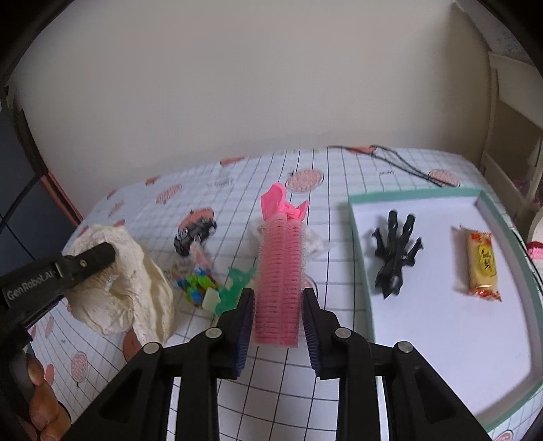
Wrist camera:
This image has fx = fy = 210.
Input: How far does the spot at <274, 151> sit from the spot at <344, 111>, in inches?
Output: 7.3
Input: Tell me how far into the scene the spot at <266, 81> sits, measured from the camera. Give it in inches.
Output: 13.3
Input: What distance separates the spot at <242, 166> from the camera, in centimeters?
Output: 41.7
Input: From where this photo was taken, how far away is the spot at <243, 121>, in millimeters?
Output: 413
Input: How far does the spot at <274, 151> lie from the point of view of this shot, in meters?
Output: 0.453
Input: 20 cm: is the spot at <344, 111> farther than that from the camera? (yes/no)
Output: Yes
